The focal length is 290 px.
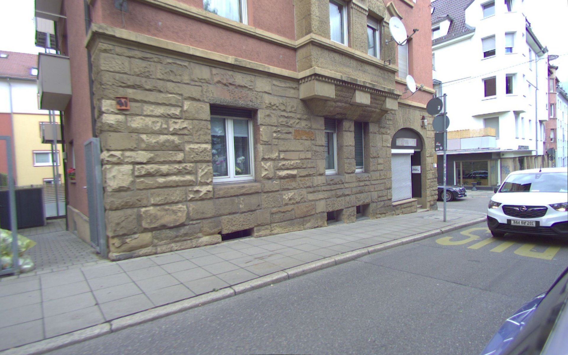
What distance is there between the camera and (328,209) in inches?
347

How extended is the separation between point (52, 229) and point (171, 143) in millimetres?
9571

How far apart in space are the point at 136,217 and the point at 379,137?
333 inches

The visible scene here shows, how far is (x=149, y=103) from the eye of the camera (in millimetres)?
5466

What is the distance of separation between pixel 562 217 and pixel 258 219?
22.1 ft

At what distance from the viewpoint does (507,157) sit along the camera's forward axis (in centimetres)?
2403

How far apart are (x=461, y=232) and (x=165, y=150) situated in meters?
8.22

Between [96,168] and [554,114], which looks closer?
[96,168]

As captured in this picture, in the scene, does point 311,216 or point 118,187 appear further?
point 311,216

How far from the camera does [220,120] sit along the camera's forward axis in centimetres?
691

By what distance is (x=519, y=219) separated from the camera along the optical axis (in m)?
7.02

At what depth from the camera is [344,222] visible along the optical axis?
30.5 ft

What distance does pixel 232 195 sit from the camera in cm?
664

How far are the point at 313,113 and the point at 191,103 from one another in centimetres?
374

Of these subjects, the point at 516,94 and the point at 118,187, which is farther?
the point at 516,94

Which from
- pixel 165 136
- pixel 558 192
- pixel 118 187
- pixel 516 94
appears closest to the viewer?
pixel 118 187

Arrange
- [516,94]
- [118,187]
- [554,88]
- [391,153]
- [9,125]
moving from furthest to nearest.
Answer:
[554,88]
[9,125]
[516,94]
[391,153]
[118,187]

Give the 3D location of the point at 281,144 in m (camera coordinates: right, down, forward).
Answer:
(0.04, -0.73, 7.60)

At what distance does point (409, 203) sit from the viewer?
39.7ft

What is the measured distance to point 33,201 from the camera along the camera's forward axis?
12.8 metres

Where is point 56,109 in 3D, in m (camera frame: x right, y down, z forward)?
(-8.27, -2.28, 10.84)

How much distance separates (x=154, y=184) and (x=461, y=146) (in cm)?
2608

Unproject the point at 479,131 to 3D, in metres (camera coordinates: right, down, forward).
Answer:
(16.05, -3.30, 23.61)
